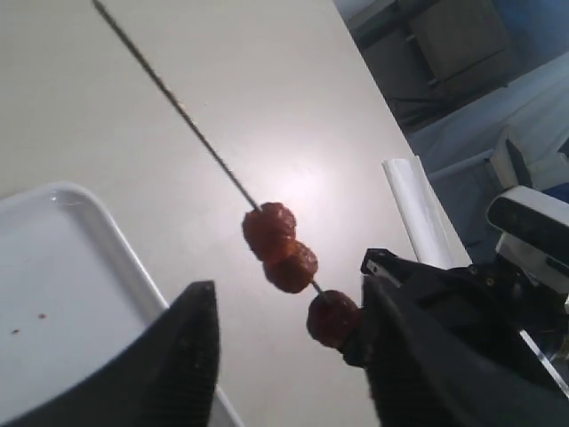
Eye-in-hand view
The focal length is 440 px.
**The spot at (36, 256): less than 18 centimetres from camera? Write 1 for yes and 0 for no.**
0

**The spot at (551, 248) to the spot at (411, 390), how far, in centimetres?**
Around 18.9 centimetres.

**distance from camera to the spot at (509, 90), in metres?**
Around 2.145 metres.

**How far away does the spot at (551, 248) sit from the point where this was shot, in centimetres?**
Around 23.7 centimetres.

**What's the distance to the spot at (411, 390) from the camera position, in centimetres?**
Around 9.0 centimetres.

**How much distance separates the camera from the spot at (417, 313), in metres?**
Around 0.096 metres.

